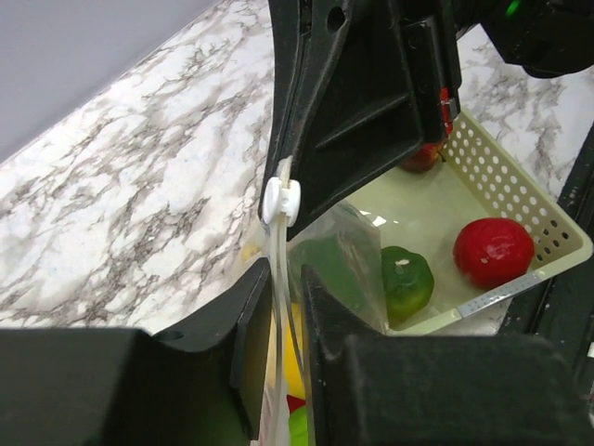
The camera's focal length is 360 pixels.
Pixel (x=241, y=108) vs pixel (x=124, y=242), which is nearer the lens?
Pixel (x=124, y=242).
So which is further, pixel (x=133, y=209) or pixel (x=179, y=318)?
Pixel (x=133, y=209).
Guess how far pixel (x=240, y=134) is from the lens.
548 mm.
